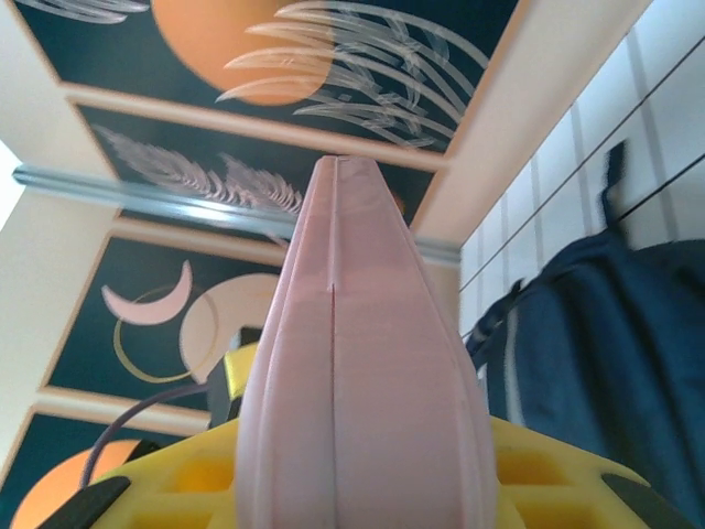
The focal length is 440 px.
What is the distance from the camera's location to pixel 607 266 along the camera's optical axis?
278mm

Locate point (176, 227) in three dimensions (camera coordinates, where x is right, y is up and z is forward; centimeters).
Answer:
(-36.8, 8.7, 91.1)

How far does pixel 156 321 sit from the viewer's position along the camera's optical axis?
82.8cm

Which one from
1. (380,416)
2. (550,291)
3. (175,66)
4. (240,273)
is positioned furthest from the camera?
(240,273)

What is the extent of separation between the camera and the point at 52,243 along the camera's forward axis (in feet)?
2.835

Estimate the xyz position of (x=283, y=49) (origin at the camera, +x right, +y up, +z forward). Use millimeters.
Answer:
(-89, 286, 562)

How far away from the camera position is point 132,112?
0.708 m

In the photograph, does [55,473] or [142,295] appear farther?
[142,295]

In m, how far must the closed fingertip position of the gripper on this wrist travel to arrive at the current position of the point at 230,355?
0.174

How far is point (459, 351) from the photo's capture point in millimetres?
65

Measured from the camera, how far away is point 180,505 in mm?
58

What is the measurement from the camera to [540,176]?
0.597m

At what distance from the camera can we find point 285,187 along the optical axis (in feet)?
2.764

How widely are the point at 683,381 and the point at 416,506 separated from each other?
0.704ft

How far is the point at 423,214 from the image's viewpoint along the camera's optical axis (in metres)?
0.855

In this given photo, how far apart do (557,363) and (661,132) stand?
250 mm

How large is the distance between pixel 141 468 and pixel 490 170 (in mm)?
719

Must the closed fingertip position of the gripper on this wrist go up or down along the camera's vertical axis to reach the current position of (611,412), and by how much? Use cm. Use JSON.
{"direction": "down", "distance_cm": 4.3}

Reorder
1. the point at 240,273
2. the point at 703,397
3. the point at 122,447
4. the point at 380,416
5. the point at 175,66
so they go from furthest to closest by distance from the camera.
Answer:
1. the point at 240,273
2. the point at 122,447
3. the point at 175,66
4. the point at 703,397
5. the point at 380,416

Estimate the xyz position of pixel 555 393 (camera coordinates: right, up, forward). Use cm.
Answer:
(12.6, -7.7, 26.7)

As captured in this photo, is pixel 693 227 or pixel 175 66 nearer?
pixel 693 227

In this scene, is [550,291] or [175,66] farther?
[175,66]

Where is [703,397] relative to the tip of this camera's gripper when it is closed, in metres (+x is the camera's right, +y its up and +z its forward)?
(0.158, -0.024, 0.103)

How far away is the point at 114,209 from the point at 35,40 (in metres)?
0.367

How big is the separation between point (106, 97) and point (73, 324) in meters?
0.417

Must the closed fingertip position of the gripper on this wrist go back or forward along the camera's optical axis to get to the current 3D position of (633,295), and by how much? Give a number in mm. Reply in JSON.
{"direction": "forward", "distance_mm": 149}

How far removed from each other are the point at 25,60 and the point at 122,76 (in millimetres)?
145
